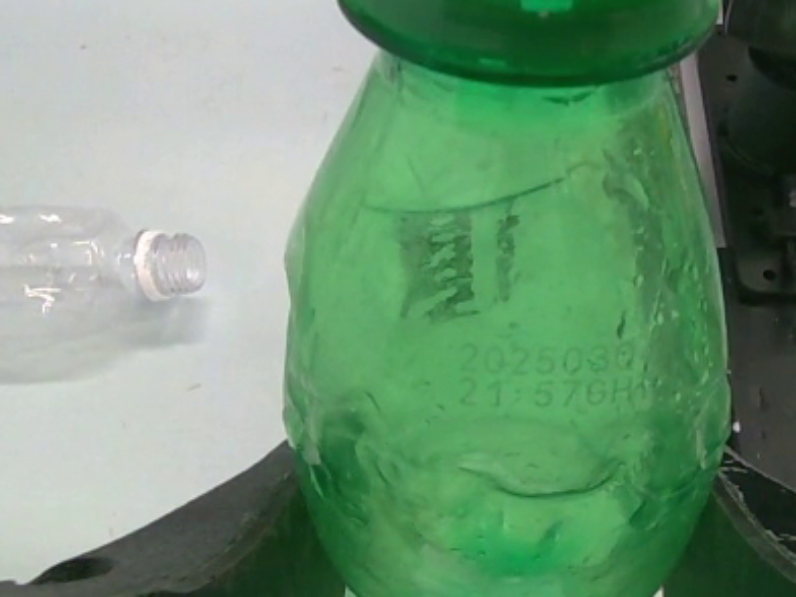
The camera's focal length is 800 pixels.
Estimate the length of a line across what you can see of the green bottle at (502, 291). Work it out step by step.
Actual span ≈ 5.1 cm
Opposite edges: (291, 291), (719, 292)
Span in the image = √((719 − 291)² + (292 − 291)²) = 428 px
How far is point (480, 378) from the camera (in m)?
0.082
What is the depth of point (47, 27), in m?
0.500
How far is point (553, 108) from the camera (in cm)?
7.4
